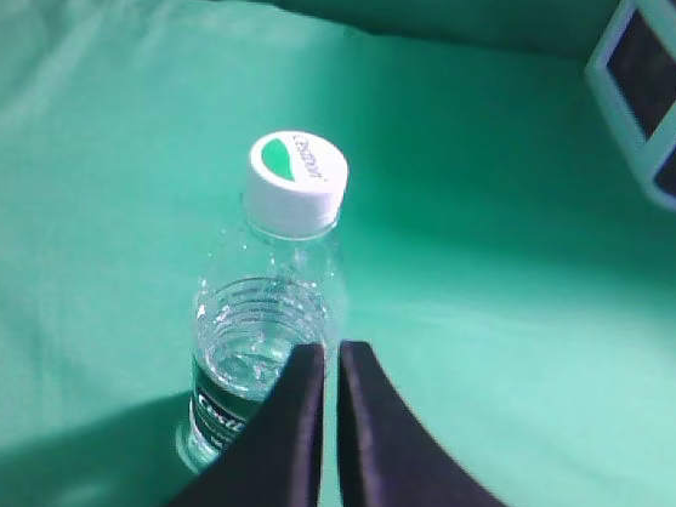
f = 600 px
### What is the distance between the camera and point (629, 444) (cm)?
34.2 centimeters.

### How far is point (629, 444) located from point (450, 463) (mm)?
Straight line: 311 millimeters.

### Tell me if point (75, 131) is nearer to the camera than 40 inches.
Yes

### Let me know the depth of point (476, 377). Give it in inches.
About 14.0 inches from the camera.

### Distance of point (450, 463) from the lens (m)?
Point (450, 463) sits about 0.079 meters away.

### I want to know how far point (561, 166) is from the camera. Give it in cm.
About 52.3 centimeters.

